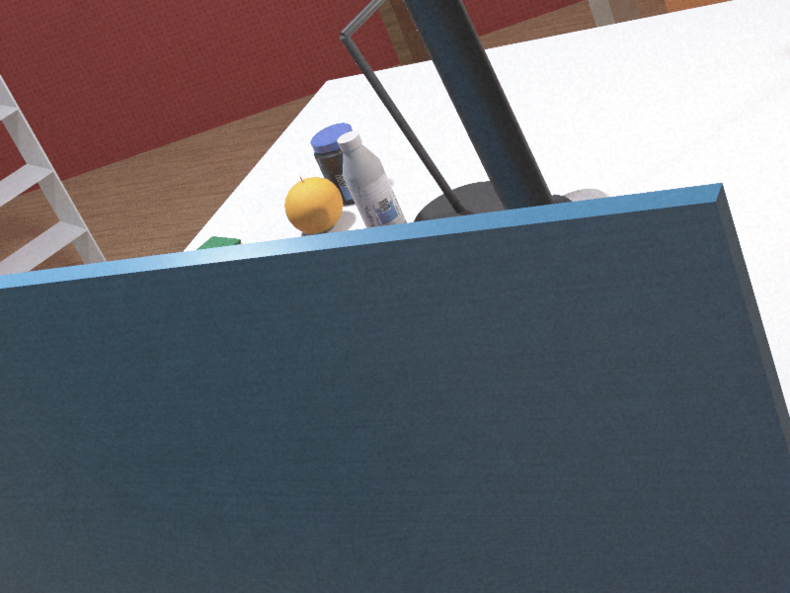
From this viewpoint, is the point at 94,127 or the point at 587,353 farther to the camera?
the point at 94,127

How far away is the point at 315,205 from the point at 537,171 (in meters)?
0.64

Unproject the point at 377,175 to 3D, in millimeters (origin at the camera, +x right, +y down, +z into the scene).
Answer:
(-22, -157, 1720)

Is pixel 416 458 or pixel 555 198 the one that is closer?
pixel 416 458

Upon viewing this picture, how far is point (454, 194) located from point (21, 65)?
3.51 metres

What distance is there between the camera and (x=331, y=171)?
74.01 inches

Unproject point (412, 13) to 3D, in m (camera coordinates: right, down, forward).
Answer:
(0.015, -0.248, 1.165)

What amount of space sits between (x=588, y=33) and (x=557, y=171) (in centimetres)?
44.4

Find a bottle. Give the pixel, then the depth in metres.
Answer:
[368, 184], 1.718 metres

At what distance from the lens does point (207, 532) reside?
1.11 meters

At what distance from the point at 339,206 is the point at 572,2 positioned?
2.99 metres

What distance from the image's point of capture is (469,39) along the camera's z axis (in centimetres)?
116.9

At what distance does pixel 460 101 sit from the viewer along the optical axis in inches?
46.88

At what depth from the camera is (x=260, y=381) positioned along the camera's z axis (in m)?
0.97

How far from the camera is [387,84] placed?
2251 millimetres

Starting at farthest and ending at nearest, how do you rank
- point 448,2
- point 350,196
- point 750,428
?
point 350,196 → point 448,2 → point 750,428

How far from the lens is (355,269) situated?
0.87m

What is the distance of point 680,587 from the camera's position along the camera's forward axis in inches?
36.79
